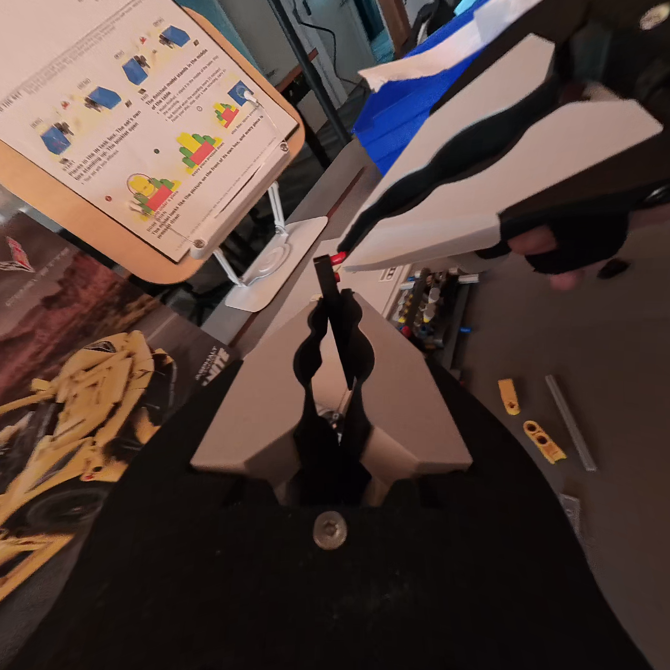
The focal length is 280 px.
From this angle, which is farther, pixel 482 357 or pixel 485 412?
pixel 482 357

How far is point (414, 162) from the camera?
4.44 inches

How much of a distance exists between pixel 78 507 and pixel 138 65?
1.699 feet

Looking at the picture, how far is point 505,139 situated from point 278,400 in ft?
0.415

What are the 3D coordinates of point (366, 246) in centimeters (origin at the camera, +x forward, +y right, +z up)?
(11.8, 1.3, 3.7)

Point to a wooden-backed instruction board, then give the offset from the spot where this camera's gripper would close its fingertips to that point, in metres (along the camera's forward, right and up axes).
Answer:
(145, 119), offset (0.204, -0.241, 0.259)

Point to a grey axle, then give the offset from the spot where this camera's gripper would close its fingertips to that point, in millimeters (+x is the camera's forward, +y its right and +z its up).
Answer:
[569,424], offset (5, 131, -65)

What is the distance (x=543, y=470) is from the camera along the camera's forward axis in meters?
0.156

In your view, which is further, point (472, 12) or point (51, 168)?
point (472, 12)

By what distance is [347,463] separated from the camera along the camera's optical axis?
7.95 inches

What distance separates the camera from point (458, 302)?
242 millimetres

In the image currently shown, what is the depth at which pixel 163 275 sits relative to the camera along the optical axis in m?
0.362

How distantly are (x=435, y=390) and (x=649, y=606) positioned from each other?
0.139m

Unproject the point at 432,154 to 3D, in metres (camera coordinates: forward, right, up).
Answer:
(0.109, 0.038, 0.070)

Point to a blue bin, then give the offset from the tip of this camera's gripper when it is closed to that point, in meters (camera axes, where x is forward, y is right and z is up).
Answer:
(402,112), offset (0.193, 0.083, 0.259)

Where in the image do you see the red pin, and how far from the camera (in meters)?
(337,258), 0.133 meters

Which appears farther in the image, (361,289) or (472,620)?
(361,289)

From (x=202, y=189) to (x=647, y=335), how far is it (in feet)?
1.515

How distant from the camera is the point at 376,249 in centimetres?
11.7

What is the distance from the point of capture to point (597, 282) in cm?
19.6

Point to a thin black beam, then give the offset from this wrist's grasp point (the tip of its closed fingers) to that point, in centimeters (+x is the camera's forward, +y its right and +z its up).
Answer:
(332, 293), offset (-1.7, -0.1, 0.5)

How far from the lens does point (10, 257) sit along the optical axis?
9.83 inches
